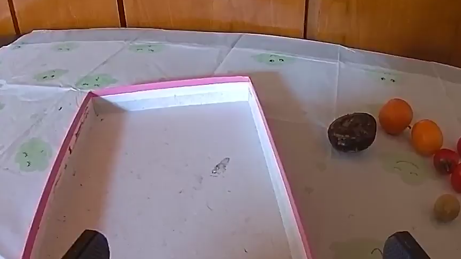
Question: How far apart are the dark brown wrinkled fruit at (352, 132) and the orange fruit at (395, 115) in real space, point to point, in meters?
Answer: 0.068

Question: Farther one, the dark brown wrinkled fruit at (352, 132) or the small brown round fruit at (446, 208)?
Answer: dark brown wrinkled fruit

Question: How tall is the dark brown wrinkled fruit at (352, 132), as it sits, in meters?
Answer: 0.028

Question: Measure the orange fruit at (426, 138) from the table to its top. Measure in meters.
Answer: 0.022

